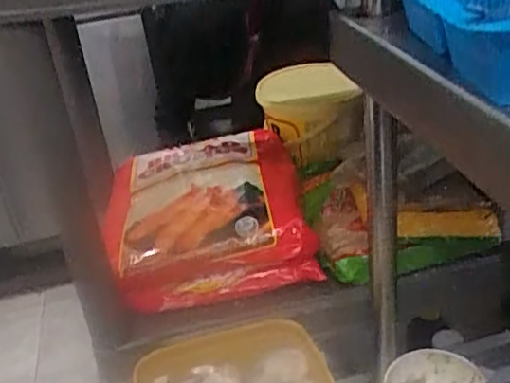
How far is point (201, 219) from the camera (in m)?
0.867
